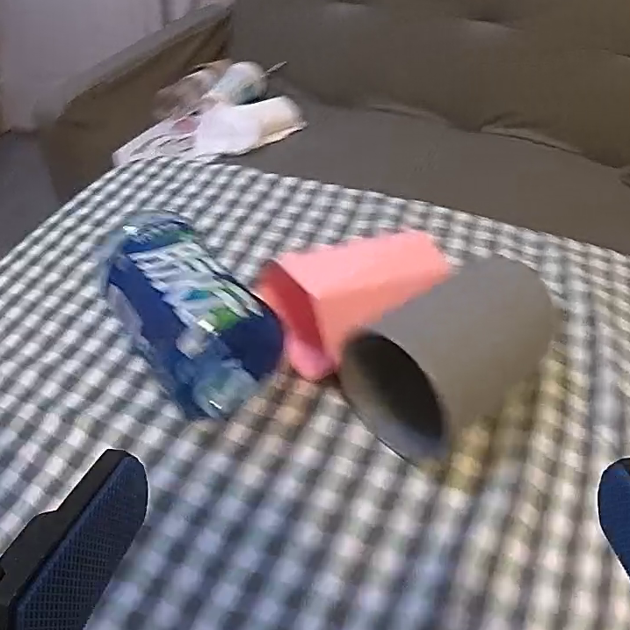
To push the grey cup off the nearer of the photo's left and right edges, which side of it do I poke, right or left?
left
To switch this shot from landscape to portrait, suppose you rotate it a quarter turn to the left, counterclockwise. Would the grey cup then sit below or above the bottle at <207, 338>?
above
